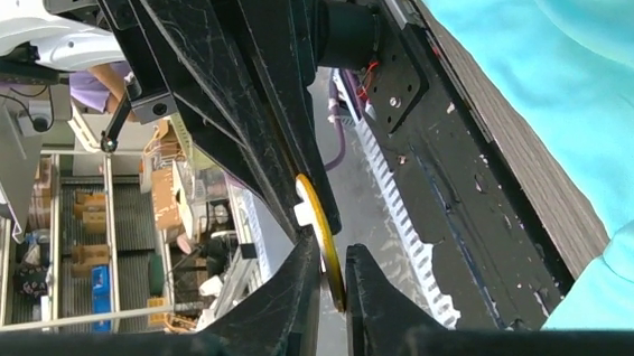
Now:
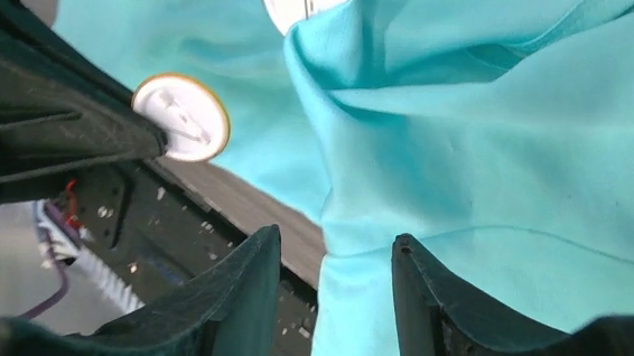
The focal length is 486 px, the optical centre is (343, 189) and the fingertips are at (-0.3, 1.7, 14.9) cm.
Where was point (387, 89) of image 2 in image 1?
out of view
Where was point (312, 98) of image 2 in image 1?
out of view
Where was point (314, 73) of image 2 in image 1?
out of view
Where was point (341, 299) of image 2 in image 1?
[597, 304]
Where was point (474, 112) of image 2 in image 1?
out of view
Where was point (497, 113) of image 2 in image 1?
out of view
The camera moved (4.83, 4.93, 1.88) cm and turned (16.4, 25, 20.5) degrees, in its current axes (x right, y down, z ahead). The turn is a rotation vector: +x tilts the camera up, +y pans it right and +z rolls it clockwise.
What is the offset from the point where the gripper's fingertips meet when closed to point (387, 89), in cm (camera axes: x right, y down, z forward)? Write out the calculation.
In image 1: out of view, so can't triangulate
Depth ≈ 18.8 cm
Right of the camera = (x - centre x) · depth / focal length = (387 - 343) · 18.8 / 486 = 1.7 cm
Down from the camera = (y - centre y) · depth / focal length = (89 - 189) · 18.8 / 486 = -3.9 cm
From the fingertips = (right, down, depth) - fingertips = (1.7, -3.9, 18.8) - (-0.3, 1.7, 14.9) = (2.0, -5.6, 3.9) cm
Would the fingertips close on that exact spot? no
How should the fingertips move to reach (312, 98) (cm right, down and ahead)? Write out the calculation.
In image 1: out of view, so can't triangulate
Depth ≈ 18.8 cm
Right of the camera = (x - centre x) · depth / focal length = (312 - 343) · 18.8 / 486 = -1.2 cm
Down from the camera = (y - centre y) · depth / focal length = (98 - 189) · 18.8 / 486 = -3.5 cm
From the fingertips = (right, down, depth) - fingertips = (-1.2, -3.5, 18.8) - (-0.3, 1.7, 14.9) = (-0.9, -5.2, 3.9) cm
Would the fingertips close on that exact spot? no
